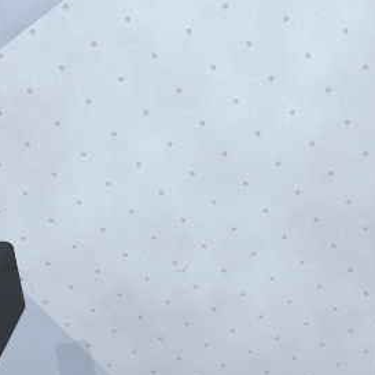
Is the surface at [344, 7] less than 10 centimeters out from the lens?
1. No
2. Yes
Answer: 1. No
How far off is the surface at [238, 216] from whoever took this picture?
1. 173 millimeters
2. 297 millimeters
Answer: 1. 173 millimeters
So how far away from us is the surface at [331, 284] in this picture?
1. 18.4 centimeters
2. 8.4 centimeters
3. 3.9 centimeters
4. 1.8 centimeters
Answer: 1. 18.4 centimeters
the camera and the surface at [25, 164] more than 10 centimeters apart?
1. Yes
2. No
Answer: 1. Yes
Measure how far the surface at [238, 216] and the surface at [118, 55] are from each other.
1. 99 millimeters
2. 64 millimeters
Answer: 2. 64 millimeters
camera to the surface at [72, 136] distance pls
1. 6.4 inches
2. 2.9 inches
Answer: 1. 6.4 inches
